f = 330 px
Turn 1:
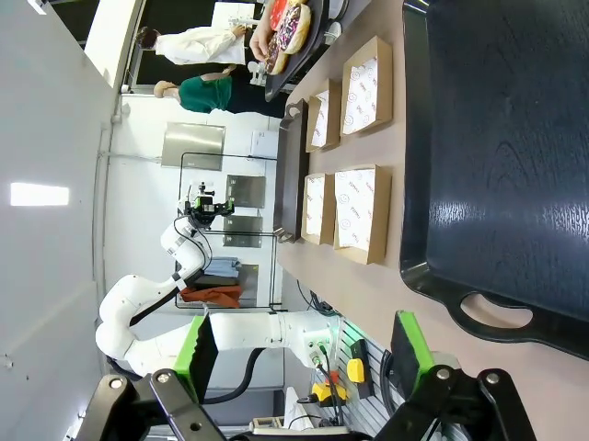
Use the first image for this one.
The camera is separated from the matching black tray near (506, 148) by 0.8 ft.
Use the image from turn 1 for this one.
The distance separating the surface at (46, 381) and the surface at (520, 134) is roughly 10.8 ft.
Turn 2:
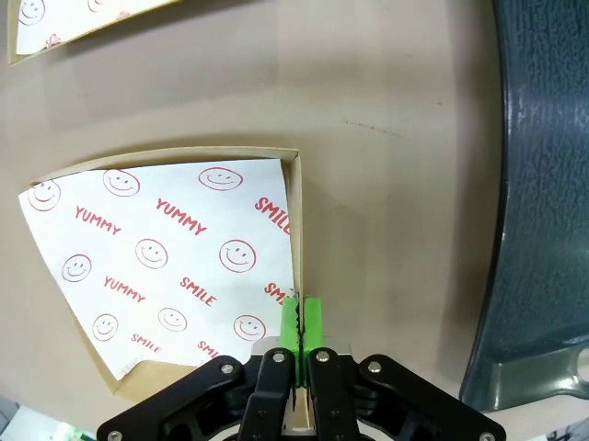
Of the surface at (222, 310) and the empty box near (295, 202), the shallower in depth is the empty box near (295, 202).
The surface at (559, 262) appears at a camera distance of 0.5 ft.
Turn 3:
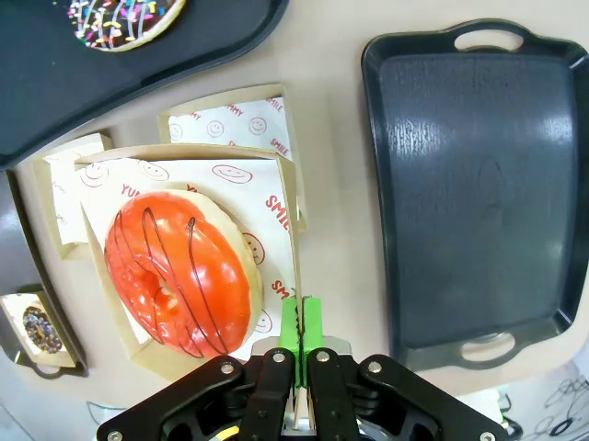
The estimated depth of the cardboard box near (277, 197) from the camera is 0.4 ft.
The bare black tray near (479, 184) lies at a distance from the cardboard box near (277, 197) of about 0.9 ft.
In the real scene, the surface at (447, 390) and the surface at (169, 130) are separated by 1.7 ft, point to point.
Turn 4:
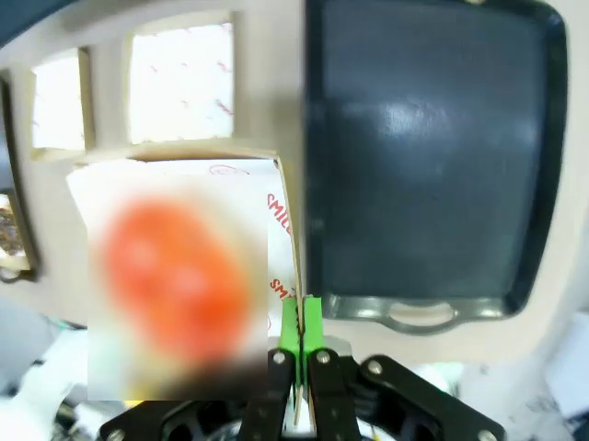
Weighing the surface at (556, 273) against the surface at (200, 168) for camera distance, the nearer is the surface at (200, 168).
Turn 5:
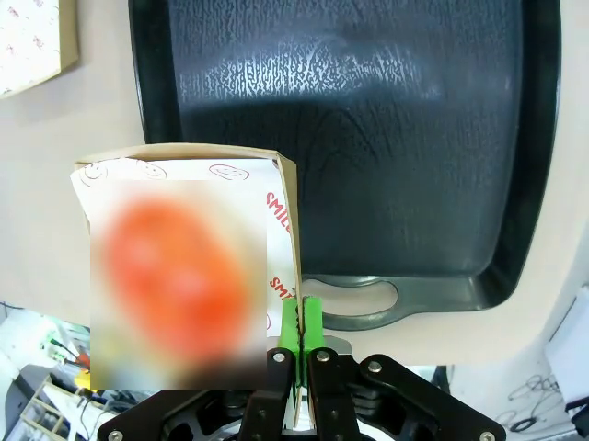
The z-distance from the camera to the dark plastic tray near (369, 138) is 0.7 ft.
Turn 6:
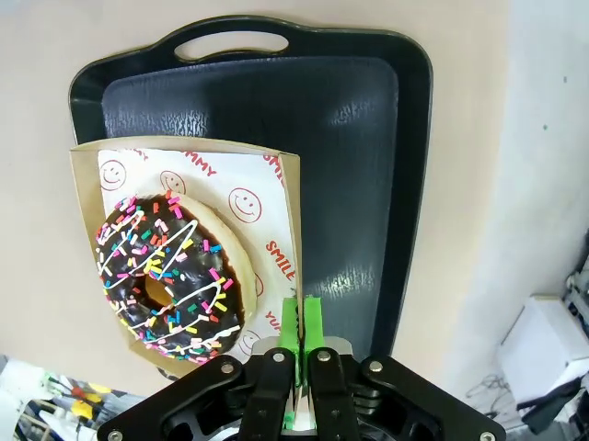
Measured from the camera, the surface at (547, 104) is 3.1 ft away.
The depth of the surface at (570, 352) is 3.5 ft.
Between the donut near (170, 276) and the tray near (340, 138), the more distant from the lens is the tray.
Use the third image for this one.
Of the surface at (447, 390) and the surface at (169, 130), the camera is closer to the surface at (169, 130).
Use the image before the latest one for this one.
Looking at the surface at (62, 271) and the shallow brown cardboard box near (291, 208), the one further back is the surface at (62, 271).
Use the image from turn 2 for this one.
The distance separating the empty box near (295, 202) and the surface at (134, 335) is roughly 0.4 ft.
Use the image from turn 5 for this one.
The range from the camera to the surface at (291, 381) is 0.3 ft.
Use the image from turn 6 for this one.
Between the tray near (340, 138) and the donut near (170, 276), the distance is 0.6 ft.
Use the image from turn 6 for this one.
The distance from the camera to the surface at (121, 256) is 0.5 ft.
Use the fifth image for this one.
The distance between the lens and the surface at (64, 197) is 0.9 ft.
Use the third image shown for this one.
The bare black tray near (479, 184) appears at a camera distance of 1.1 ft.
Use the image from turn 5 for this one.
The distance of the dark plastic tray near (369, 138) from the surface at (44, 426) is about 11.5 ft.
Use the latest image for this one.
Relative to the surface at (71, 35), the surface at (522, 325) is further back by 4.1 ft.
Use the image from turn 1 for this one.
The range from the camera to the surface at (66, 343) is 8.5 ft.
